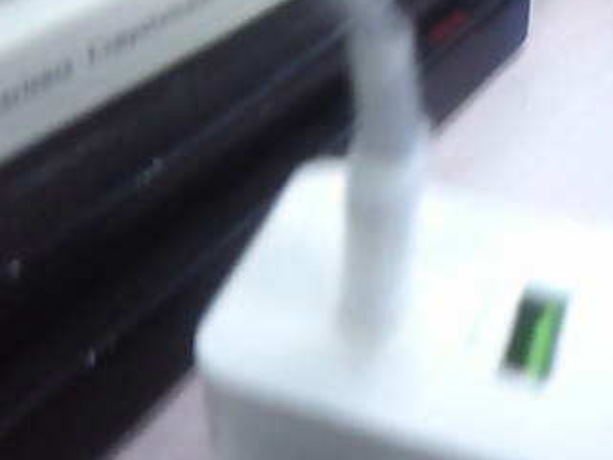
how far apart point (132, 14) and the charger located at (445, 451)

Close to 0.132 metres.

I want to know how far point (417, 363) is from the camera.

It's about 0.076 metres away.

Farther one, point (216, 62) or point (415, 317)?

The farther one is point (216, 62).

How far from the camera would you say the charger located at (445, 451) is?

0.072 metres.

